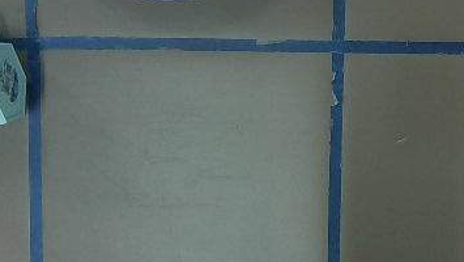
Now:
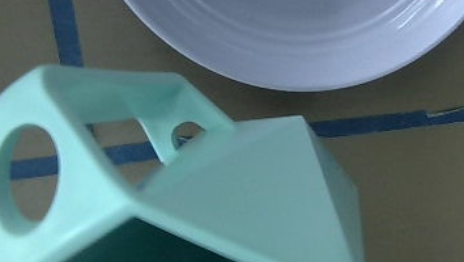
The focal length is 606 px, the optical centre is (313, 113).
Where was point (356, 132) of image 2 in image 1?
[205, 48]
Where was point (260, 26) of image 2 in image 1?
out of view
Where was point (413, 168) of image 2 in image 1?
[247, 81]
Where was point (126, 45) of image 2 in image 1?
out of view
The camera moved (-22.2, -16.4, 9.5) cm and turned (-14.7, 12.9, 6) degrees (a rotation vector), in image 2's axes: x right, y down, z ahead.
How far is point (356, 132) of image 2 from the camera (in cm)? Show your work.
Match in image 1: (205, 48)
Lens distortion: small
With the camera's turn undone = (205, 48) rotated by (14.7, -12.9, -6) degrees = (27, -108)
Parallax in x = 27 - 356 = -329 px
Pixels from centre = 27 - 313 = -286 px
Depth = (focal length * move right - pixels from centre * move ahead) / parallax = (606 * (-22.2) - (-286) * 9.5) / (-329) = (-13453.2 - (-2717)) / (-329) = -10736.2 / (-329) = 32.6 cm
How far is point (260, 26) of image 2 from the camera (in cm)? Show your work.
Match in image 1: out of view, so can't triangulate
Depth: about 28.7 cm
